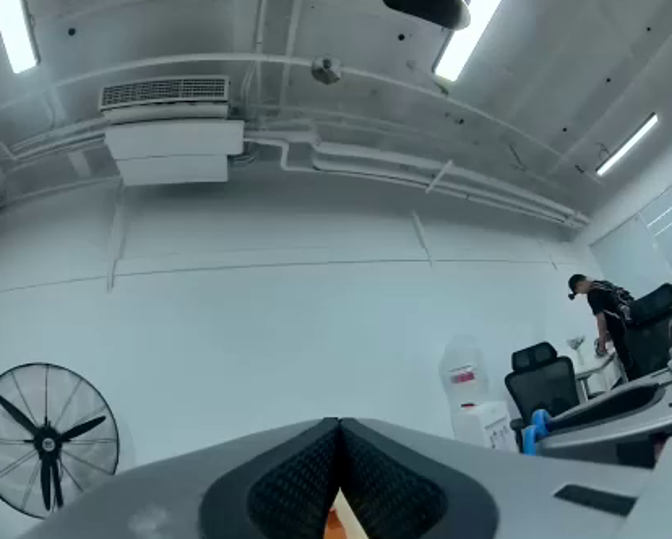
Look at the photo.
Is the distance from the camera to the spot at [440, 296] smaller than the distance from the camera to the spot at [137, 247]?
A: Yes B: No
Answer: B: No
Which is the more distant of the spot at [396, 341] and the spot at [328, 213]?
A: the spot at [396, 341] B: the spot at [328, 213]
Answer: B: the spot at [328, 213]
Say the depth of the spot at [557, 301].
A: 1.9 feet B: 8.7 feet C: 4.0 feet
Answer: B: 8.7 feet
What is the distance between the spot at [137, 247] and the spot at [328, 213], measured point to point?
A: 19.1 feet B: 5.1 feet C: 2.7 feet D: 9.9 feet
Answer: B: 5.1 feet
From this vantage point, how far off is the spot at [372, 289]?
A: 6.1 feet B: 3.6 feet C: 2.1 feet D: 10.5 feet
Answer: A: 6.1 feet
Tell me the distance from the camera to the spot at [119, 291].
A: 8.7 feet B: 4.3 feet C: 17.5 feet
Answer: B: 4.3 feet
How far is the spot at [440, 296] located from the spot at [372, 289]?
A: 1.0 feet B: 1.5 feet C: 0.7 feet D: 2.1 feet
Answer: D: 2.1 feet
